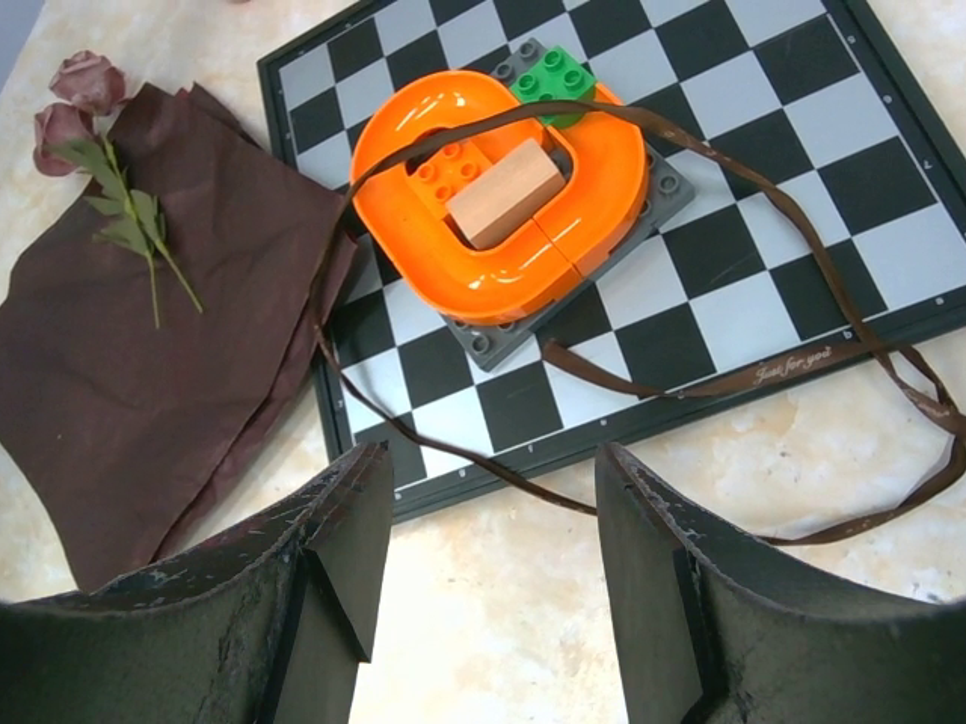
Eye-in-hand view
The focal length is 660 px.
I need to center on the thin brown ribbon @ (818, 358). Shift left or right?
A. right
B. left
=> A
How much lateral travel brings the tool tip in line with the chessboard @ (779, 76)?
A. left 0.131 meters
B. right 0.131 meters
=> B
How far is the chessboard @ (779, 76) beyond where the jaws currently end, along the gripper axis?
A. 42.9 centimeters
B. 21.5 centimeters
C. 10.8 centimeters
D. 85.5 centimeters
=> B
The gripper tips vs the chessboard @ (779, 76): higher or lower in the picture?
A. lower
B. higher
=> A
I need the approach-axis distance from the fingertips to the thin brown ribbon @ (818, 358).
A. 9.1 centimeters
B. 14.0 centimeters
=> A
